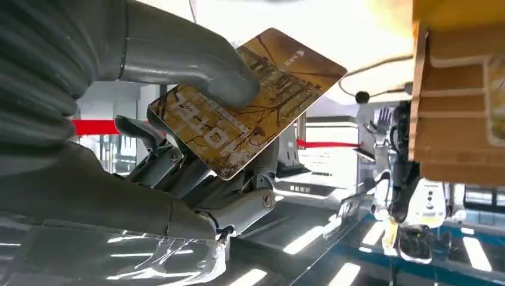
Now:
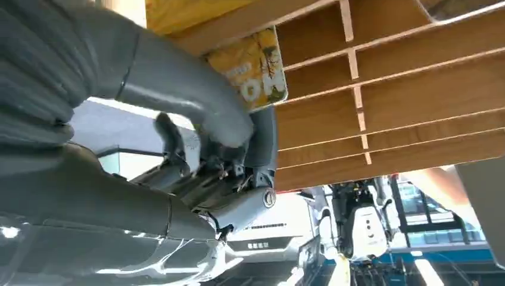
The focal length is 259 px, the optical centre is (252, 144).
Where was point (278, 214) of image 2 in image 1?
[326, 164]
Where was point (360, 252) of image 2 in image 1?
[413, 221]
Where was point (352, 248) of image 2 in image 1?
[405, 214]
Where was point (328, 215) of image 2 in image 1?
[387, 178]
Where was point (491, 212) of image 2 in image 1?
out of view
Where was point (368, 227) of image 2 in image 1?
[429, 199]
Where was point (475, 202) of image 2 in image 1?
out of view
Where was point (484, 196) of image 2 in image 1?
out of view
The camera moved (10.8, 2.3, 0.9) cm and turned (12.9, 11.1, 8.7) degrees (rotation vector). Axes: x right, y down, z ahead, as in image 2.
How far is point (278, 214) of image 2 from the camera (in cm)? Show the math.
Match in image 1: (326, 164)
Lens distortion: small
Without the rotation = (326, 164) rotated by (-12.9, -11.1, -8.7) degrees = (282, 215)
Shift in x = 282 - 278 = 4 px, too small to triangulate
Depth by eye ≈ 756.1 cm
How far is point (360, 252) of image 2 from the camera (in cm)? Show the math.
Match in image 1: (413, 221)
Lens distortion: small
Without the rotation = (413, 221) rotated by (-12.9, -11.1, -8.7) degrees = (374, 256)
Shift in x = 374 - 360 = 14 px
Pixels from centre = 374 - 252 = 122 px
Depth = (focal length × move right - pixels from centre × move ahead) / shift = (259 × 10.8 - 122 × 0.9) / 14 = (2797.2 - 109.8) / 14 = 2687.4 / 14 = 192.0 cm
